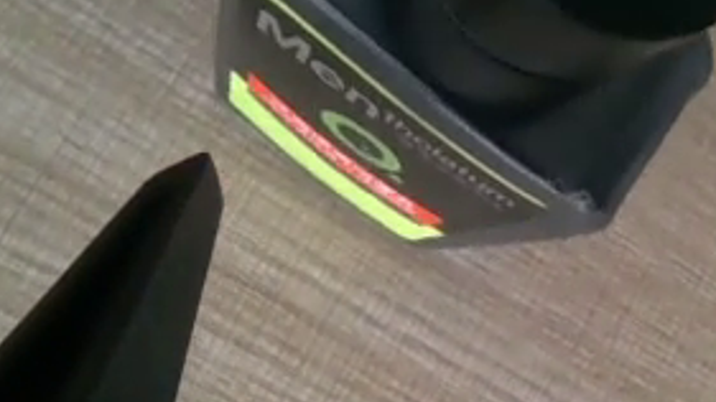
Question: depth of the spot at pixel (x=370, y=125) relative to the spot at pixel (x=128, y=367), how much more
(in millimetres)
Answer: 34 mm

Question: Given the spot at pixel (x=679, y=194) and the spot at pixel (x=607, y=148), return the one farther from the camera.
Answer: The spot at pixel (x=679, y=194)

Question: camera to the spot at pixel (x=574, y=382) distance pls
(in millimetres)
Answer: 213 mm

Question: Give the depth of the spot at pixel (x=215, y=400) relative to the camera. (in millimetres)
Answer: 196 mm

